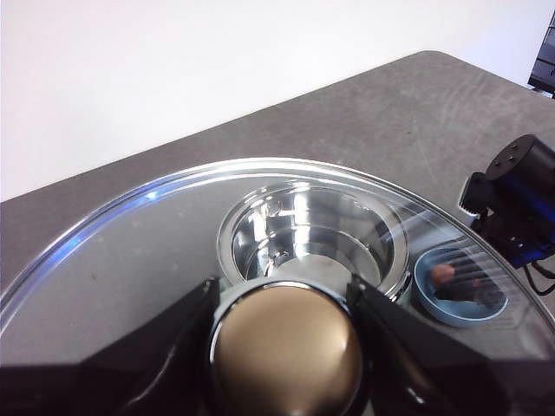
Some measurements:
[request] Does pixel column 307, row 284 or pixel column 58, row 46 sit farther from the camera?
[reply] pixel column 58, row 46
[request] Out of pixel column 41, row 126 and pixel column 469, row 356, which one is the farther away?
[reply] pixel column 41, row 126
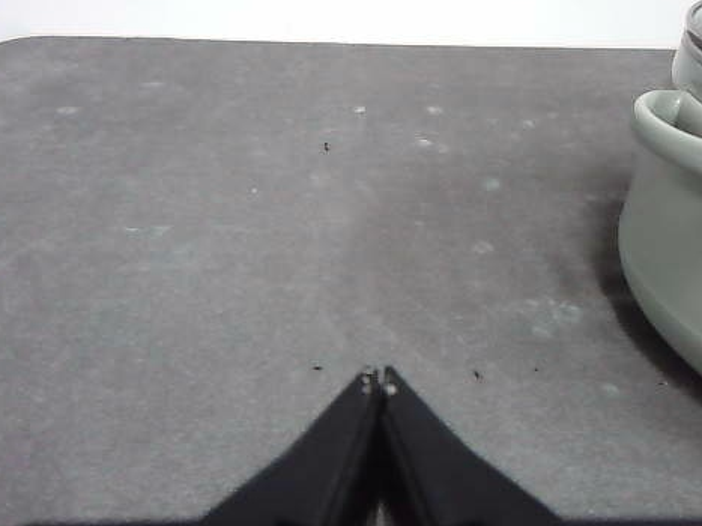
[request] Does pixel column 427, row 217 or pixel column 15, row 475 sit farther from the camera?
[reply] pixel column 427, row 217
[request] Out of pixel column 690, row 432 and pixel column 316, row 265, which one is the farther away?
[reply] pixel column 316, row 265
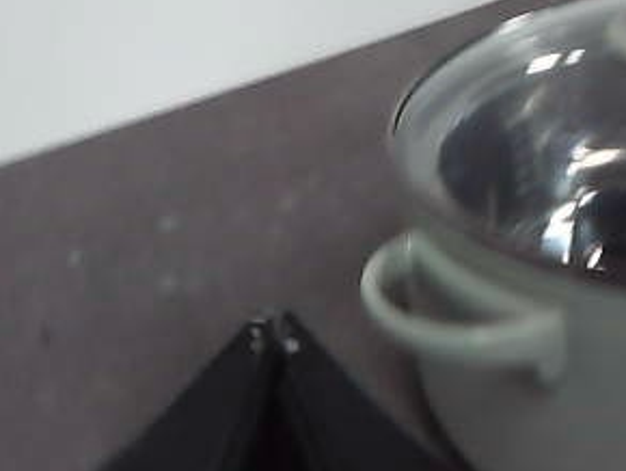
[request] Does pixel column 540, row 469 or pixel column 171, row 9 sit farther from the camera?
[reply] pixel column 171, row 9
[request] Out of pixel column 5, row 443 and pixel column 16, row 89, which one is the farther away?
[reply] pixel column 16, row 89
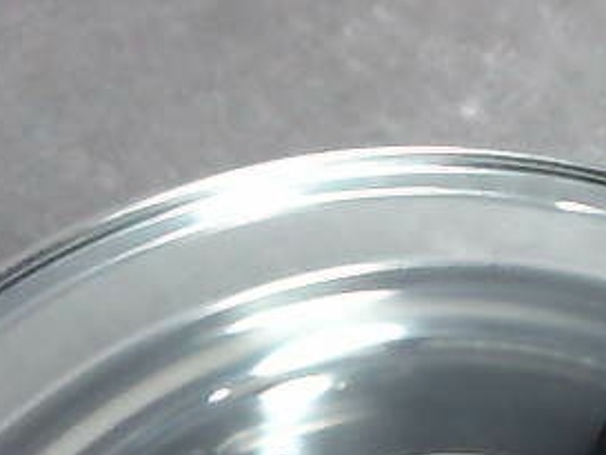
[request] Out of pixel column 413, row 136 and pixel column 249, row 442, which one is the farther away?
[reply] pixel column 413, row 136
